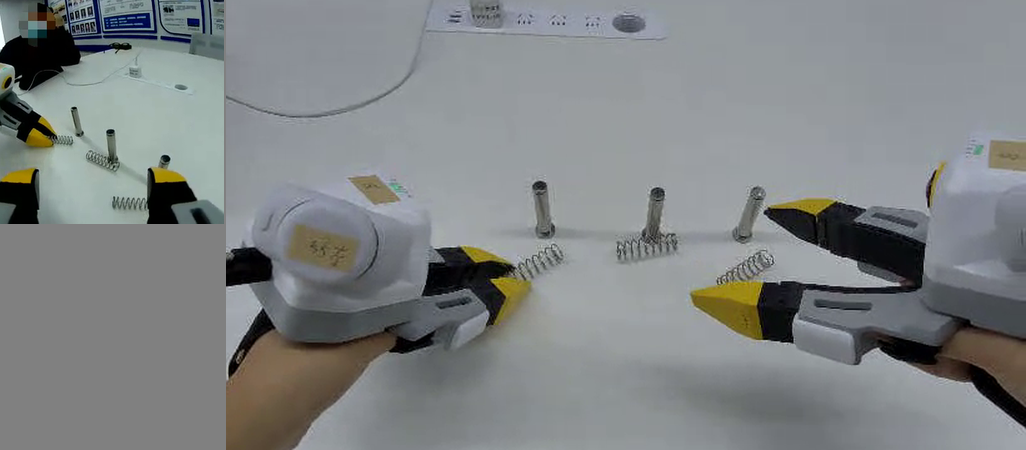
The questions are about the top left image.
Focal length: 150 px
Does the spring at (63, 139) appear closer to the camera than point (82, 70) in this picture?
yep

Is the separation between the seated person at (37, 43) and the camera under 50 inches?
yep

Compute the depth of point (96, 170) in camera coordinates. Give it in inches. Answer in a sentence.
Measured from the camera, point (96, 170) is 8.3 inches away.

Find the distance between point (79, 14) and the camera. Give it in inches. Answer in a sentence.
The camera's distance to point (79, 14) comes out to 114.3 inches.

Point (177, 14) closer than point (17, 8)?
yep

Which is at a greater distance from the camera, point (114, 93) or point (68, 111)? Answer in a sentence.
Comparing point (68, 111) and point (114, 93), the more distant object is point (114, 93).

